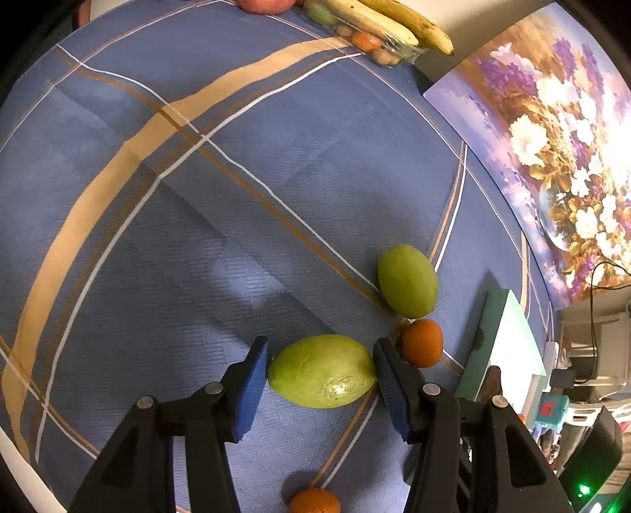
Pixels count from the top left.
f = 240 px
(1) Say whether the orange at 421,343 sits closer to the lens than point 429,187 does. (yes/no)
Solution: Yes.
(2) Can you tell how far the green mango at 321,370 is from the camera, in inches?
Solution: About 4.1 in.
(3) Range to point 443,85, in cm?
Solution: Looks like 22.0 cm.
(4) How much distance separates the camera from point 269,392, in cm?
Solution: Approximately 12.7 cm.
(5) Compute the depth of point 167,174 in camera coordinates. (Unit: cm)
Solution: Close to 11.5 cm.
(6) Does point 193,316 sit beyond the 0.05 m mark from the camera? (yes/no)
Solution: Yes.
